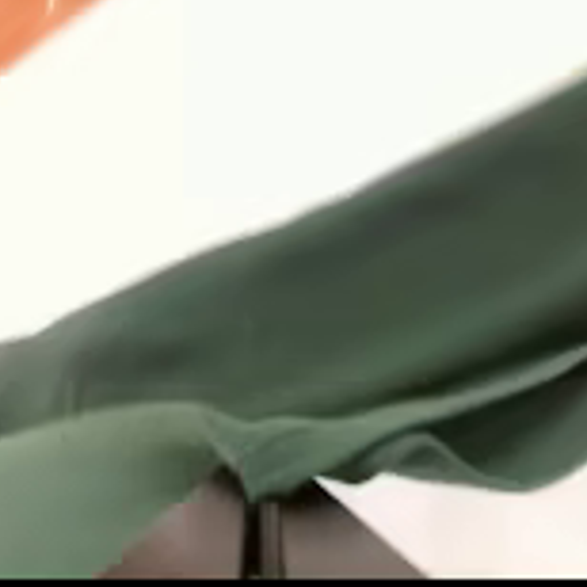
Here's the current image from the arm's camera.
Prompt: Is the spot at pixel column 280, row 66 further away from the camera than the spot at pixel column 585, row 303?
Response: Yes

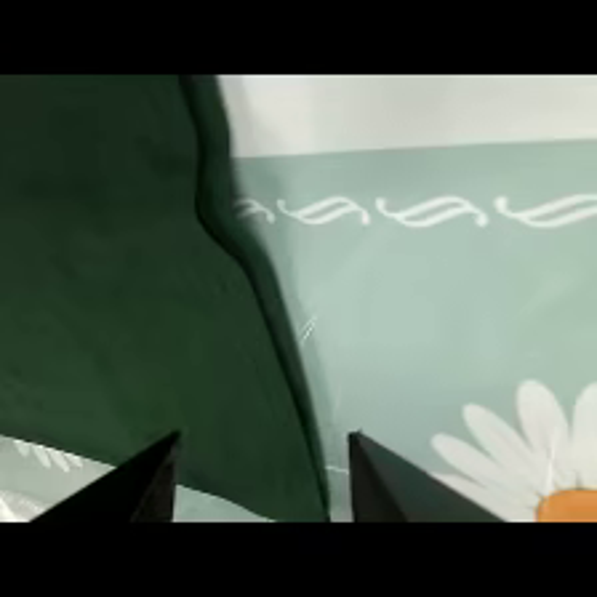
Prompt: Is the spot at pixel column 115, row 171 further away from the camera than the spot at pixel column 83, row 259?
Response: No

